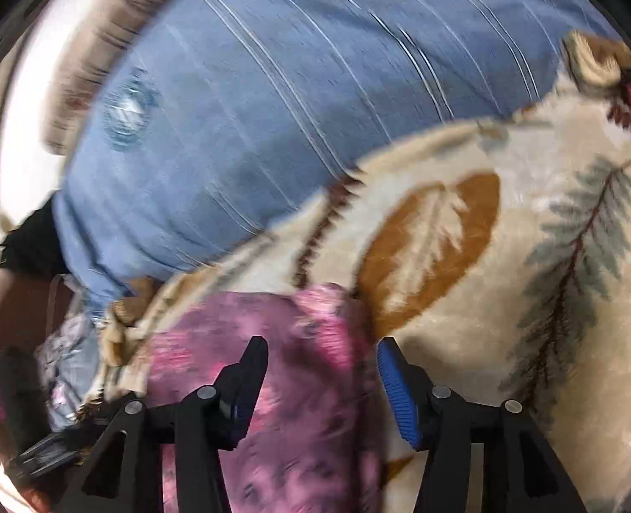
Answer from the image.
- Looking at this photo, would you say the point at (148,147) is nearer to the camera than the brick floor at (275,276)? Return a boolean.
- The camera can't see the brick floor from here.
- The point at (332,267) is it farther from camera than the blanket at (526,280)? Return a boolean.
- true
